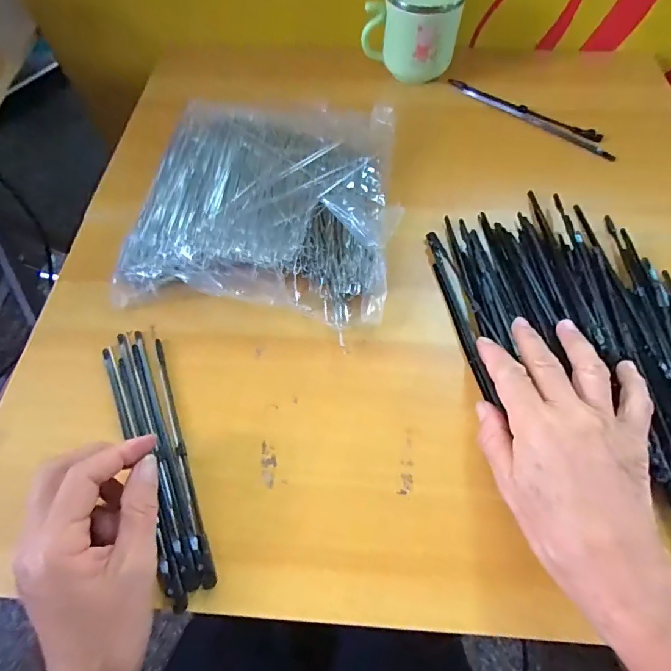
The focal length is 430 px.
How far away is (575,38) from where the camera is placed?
1.670ft

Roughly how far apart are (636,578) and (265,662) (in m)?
0.325

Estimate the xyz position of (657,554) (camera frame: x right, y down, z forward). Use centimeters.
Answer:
(15.0, 10.2, 20.1)

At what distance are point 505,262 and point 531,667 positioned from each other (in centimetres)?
66.3

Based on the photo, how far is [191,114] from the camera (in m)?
0.422

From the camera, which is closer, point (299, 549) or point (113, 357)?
point (299, 549)

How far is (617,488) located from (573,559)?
41mm

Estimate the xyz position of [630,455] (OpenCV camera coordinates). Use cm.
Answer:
(15.8, 6.4, 23.1)

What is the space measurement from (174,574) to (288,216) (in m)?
0.268

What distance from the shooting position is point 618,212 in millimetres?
384

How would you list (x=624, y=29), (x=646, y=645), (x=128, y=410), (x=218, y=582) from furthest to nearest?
(x=624, y=29) → (x=128, y=410) → (x=218, y=582) → (x=646, y=645)

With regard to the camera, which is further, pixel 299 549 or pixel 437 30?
pixel 437 30

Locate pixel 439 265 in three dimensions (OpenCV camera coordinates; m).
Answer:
(0.087, -0.059, 0.361)

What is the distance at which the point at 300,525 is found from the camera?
27.0cm

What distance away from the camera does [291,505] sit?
0.909 ft

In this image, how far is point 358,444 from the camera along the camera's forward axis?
29.5 centimetres

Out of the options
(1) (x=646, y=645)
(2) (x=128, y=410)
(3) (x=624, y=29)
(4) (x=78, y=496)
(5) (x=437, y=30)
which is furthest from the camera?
(3) (x=624, y=29)

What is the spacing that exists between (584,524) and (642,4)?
1.890 ft

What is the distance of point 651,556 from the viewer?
20.0 centimetres

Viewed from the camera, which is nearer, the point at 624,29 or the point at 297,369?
the point at 297,369

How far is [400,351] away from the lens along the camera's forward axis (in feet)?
1.082

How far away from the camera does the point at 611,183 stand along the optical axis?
398mm

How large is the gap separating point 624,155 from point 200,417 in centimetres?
45.5
